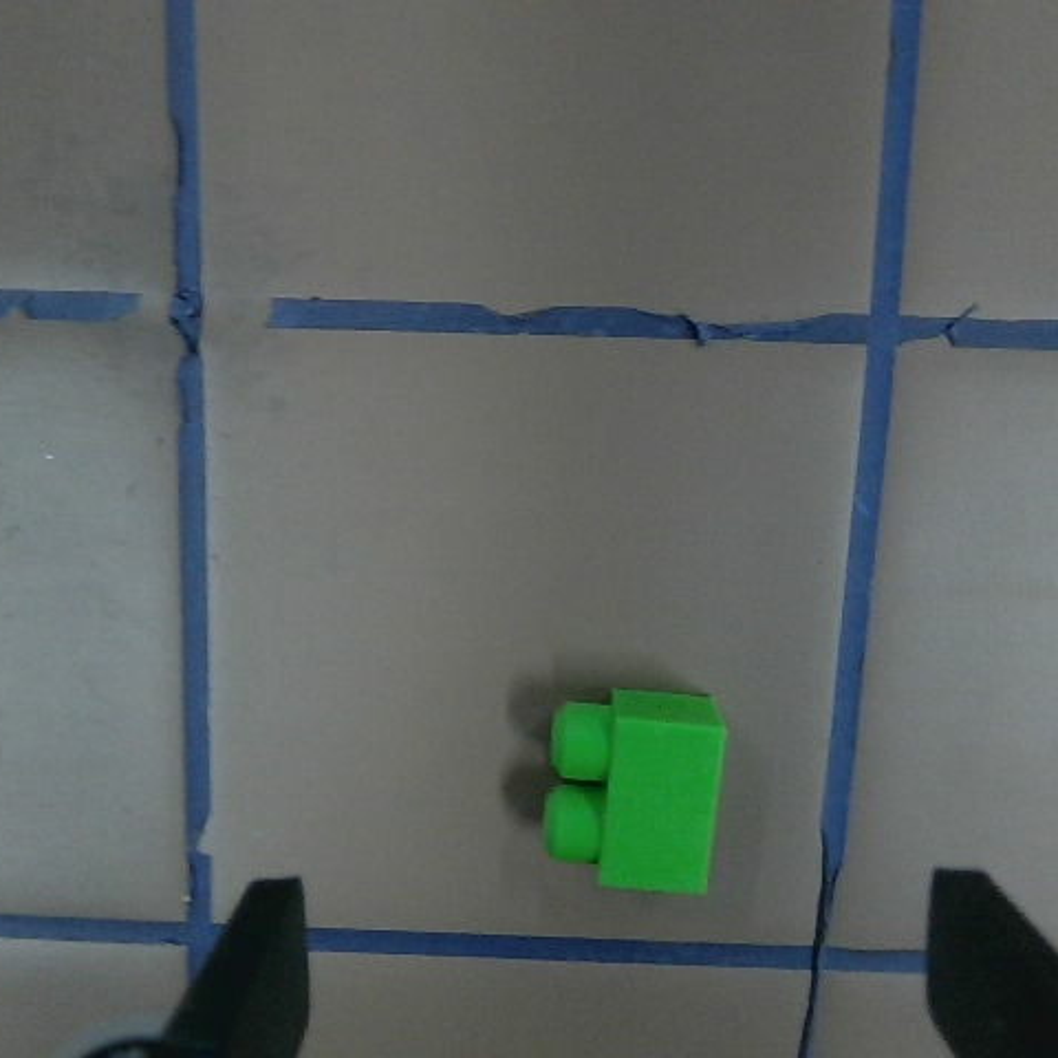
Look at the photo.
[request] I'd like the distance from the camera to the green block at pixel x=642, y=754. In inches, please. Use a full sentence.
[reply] The image puts the green block at pixel x=642, y=754 at a depth of 13.7 inches.
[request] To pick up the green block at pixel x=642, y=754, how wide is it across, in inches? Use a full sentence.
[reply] The width across the green block at pixel x=642, y=754 works out to 2.1 inches.
